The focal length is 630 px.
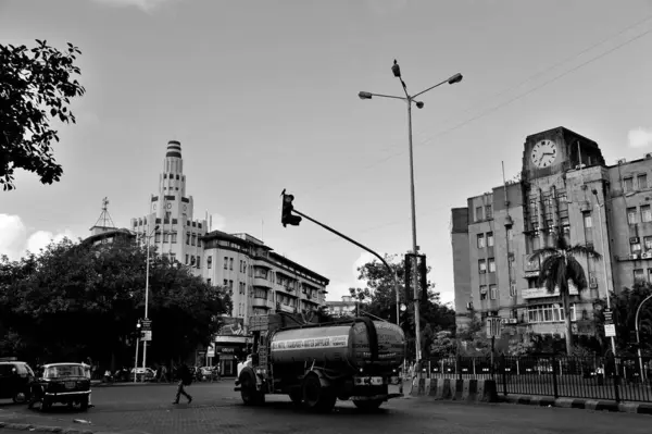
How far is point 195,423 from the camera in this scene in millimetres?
15531

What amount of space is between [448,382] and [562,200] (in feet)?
162

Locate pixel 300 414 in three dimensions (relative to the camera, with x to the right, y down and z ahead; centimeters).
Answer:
(-70, 545, 1741)

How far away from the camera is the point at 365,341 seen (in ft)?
60.8

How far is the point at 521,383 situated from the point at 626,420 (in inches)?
283

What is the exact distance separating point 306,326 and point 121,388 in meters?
21.5

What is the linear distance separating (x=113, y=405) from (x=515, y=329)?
54.4 meters

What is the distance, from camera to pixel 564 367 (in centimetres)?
2155

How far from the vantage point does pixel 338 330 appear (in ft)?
62.3

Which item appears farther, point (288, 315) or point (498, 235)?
point (498, 235)

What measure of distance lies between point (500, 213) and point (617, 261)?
14.1 metres

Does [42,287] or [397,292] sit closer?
[397,292]

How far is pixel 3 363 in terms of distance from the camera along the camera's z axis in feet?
86.4

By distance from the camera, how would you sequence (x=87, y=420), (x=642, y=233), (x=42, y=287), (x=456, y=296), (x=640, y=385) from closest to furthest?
(x=87, y=420) < (x=640, y=385) < (x=42, y=287) < (x=642, y=233) < (x=456, y=296)

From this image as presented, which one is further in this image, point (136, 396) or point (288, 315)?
point (136, 396)

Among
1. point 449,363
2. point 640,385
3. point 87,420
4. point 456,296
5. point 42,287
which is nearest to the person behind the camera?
point 87,420

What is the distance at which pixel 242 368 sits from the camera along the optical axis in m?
22.7

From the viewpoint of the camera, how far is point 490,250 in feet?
243

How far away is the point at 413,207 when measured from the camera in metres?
25.9

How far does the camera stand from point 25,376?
87.1 ft

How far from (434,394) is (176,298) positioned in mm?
31161

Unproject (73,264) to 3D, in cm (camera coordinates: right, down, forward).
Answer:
(-1904, 360, 4762)

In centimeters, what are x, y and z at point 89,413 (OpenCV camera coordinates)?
(-715, 595, 1911)
